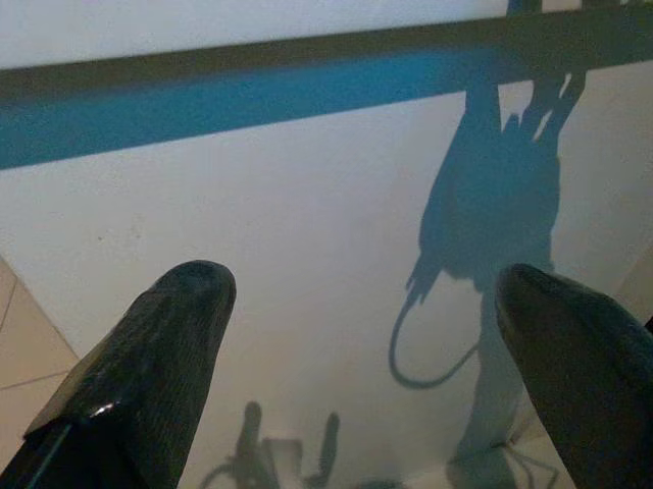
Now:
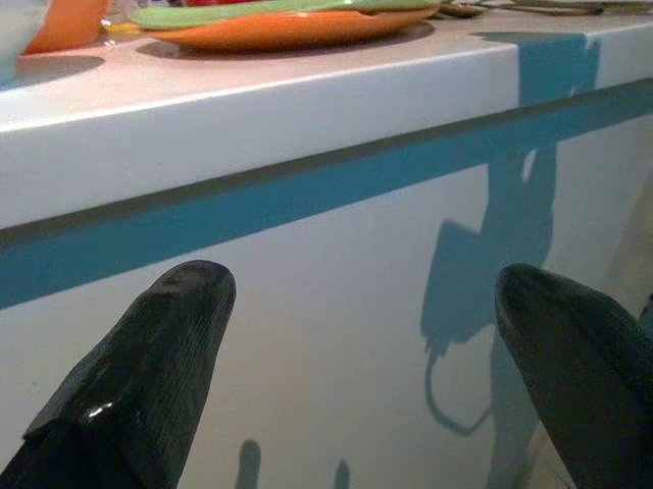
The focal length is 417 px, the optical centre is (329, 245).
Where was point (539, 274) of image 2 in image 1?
on the gripper
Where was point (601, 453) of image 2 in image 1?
on the gripper
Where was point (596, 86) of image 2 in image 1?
out of view
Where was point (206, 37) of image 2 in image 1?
out of view
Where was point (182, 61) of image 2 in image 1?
out of view
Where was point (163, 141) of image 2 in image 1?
out of view
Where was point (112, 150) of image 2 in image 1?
out of view
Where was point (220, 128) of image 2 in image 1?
out of view
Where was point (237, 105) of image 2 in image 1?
out of view
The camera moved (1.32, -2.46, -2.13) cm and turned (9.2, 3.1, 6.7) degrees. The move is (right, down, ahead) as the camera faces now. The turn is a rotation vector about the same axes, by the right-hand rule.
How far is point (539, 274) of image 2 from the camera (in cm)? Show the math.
In image 1: it moves with the camera, so can't triangulate
Depth by eye ≈ 8.8 cm
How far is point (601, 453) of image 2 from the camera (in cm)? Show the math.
In image 1: it moves with the camera, so can't triangulate
Depth by eye ≈ 6.7 cm
